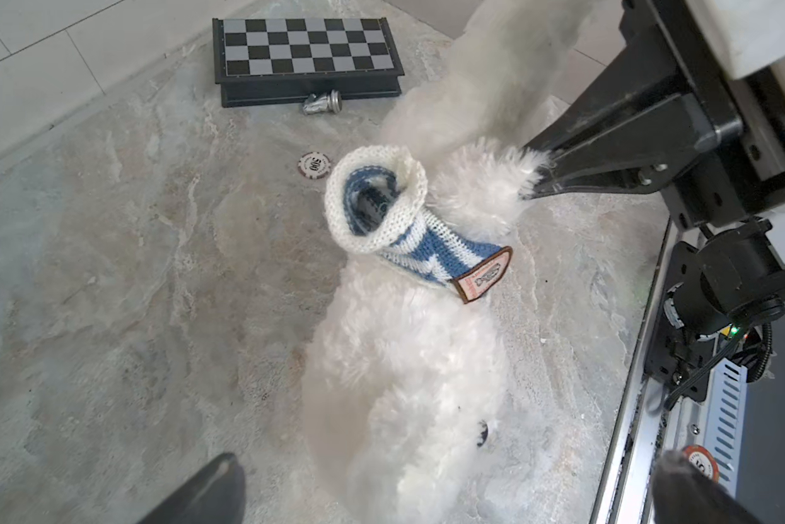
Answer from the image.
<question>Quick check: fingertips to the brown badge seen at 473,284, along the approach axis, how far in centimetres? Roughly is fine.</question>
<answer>12 cm or so.</answer>
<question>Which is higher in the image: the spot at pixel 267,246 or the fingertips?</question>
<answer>In the image, the spot at pixel 267,246 appears higher than the fingertips.</answer>
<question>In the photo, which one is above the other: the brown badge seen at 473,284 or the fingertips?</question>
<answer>In the photo, the brown badge seen at 473,284 is above the fingertips.</answer>
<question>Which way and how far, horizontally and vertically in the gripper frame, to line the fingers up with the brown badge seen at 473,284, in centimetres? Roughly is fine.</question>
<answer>It's 2 cm right and 3 cm down.</answer>
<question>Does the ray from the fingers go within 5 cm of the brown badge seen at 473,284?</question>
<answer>Yep.</answer>
